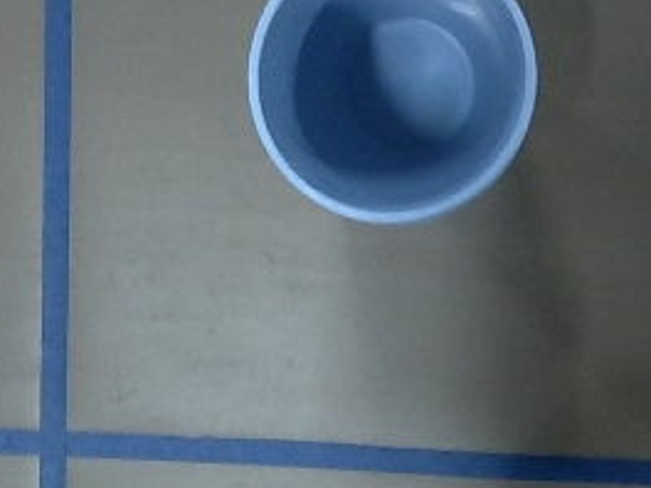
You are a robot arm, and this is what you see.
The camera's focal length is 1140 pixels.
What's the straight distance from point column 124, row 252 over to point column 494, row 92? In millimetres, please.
151 mm.
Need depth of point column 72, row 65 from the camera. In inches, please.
16.7 in.
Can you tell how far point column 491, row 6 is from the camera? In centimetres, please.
33.3 cm.
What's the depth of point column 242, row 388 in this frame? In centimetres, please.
43.2 cm.
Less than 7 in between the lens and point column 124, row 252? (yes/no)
No.
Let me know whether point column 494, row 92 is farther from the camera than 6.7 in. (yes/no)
Yes.
